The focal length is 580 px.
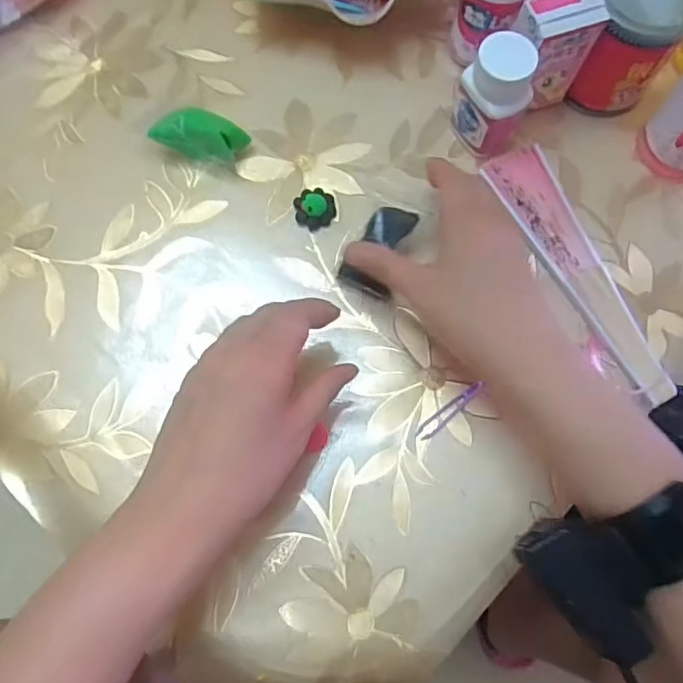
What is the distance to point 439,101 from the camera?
46.1 cm

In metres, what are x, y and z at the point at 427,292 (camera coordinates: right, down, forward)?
(0.052, -0.030, 0.347)

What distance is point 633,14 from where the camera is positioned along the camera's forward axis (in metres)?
0.374

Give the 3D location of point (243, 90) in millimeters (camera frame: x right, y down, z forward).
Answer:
(-79, -202, 464)

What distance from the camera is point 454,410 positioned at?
1.280 ft

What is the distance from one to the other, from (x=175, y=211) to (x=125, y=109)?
0.101 metres

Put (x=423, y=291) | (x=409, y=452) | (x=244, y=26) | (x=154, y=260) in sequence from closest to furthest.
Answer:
(x=423, y=291) < (x=409, y=452) < (x=154, y=260) < (x=244, y=26)

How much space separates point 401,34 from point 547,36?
145 mm

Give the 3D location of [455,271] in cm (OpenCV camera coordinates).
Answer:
(6.8, -4.2, 34.6)

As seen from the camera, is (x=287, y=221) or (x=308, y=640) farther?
(x=287, y=221)

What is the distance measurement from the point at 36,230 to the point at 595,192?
42.7 centimetres

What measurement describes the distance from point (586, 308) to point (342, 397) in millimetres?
182

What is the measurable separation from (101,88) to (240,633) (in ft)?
1.381

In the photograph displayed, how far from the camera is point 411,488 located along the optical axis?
1.252ft

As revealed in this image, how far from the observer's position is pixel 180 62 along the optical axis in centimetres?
47.1

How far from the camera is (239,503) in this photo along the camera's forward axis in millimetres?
271

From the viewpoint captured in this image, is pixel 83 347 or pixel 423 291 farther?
pixel 83 347

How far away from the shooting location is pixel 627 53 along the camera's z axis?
401mm

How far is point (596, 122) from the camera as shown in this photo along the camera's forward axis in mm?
457

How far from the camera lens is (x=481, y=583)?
36.6 centimetres

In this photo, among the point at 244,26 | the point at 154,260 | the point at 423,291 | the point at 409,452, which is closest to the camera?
the point at 423,291

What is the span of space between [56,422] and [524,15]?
16.49 inches

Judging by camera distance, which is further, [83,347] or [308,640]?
[83,347]
